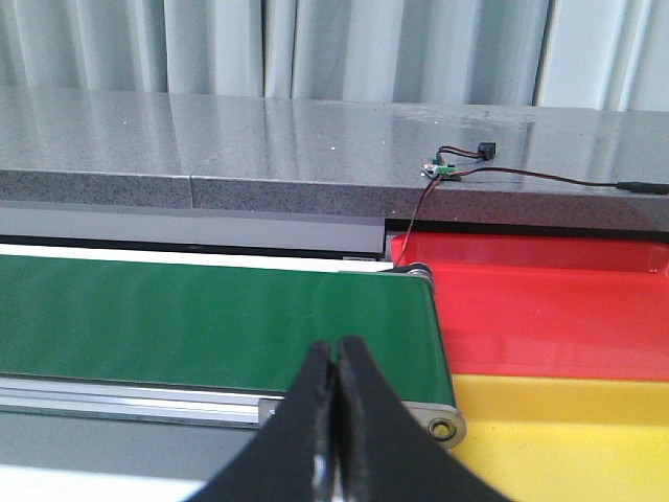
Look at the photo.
**Tell me the sideways distance I'd have to cover to line up with the yellow tray seen at (554, 439). Measure in metres.**
right: 0.147

**Work out how far left or right the red tray seen at (530, 305) is from the claw. Measure in metres.**
right: 0.193

**What up/down adjustment of the end effector, in its own frame, centers it on the yellow tray seen at (554, 439)? Measure in metres.**
down: 0.181

**What's the camera depth reading for the red tray seen at (530, 305)? Measure in metres. Just the number.**
0.517

